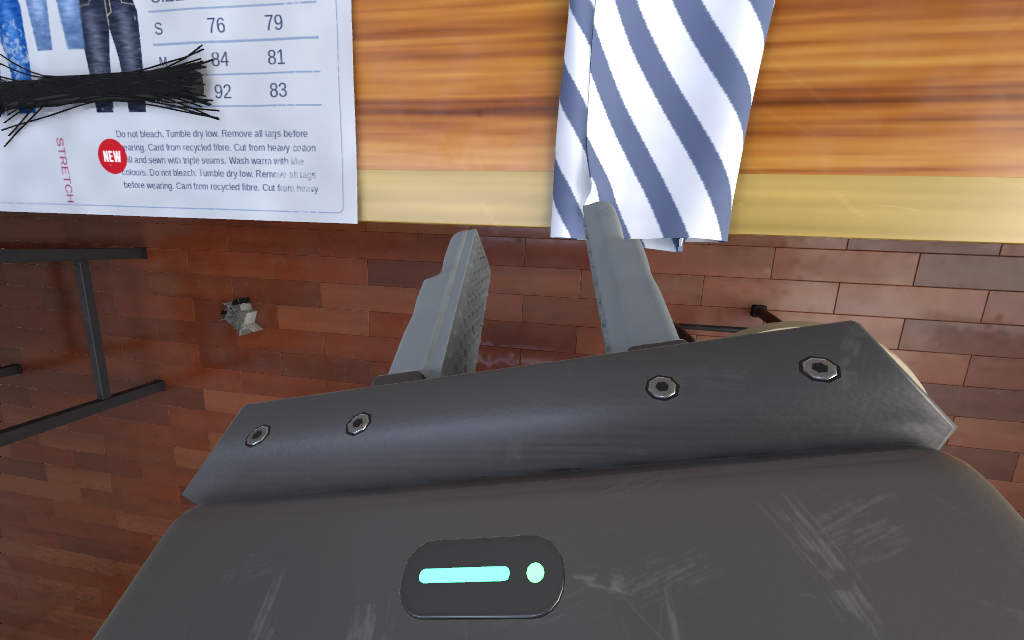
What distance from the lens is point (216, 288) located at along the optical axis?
114.3 centimetres

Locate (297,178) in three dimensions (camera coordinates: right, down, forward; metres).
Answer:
(-0.131, -0.086, 0.241)

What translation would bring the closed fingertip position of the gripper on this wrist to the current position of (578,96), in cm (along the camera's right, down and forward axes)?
(2.5, -8.3, 5.0)

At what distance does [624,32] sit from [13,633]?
2.898 meters

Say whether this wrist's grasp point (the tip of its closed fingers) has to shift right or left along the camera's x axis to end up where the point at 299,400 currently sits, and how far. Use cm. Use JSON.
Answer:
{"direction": "left", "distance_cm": 5.0}

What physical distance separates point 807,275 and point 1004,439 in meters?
0.563

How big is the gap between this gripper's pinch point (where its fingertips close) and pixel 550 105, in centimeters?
10.5

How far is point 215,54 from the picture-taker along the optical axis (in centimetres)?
23.5

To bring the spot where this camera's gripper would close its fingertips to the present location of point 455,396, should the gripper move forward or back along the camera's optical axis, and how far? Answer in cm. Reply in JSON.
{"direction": "back", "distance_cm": 8.2}

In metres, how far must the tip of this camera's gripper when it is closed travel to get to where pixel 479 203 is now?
0.090

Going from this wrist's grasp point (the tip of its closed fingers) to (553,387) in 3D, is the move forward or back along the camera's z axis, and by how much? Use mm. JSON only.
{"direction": "back", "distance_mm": 86}

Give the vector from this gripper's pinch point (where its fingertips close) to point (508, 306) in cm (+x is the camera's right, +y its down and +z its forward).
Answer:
(-1.7, -0.4, 85.7)

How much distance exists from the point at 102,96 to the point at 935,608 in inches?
15.40

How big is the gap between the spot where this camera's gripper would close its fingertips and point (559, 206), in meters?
0.073

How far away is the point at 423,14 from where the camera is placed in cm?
21.3

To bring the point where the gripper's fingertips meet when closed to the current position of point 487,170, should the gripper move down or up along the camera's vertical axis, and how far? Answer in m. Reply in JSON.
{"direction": "up", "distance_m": 0.054}

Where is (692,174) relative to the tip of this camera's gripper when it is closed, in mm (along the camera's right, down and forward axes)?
(81, -42, 47)

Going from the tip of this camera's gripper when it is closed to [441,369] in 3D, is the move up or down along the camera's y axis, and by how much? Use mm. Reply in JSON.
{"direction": "down", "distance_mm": 42}

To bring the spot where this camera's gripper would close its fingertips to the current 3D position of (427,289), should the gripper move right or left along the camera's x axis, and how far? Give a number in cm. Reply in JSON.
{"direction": "left", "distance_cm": 3.4}

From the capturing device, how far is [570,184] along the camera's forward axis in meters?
0.209
